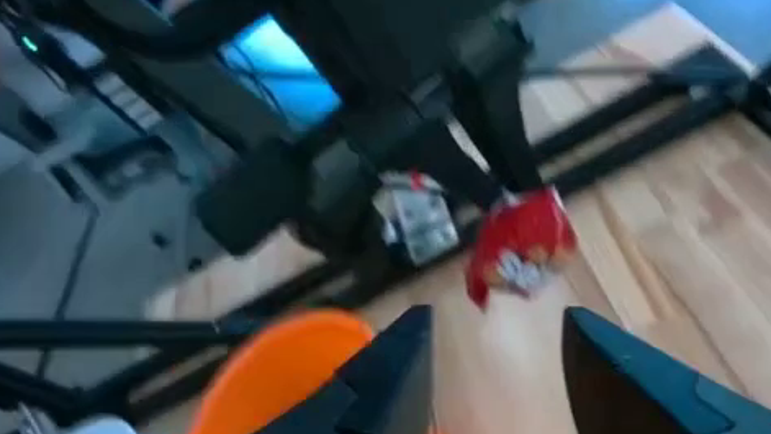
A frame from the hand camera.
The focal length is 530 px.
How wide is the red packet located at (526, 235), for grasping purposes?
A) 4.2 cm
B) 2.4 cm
A

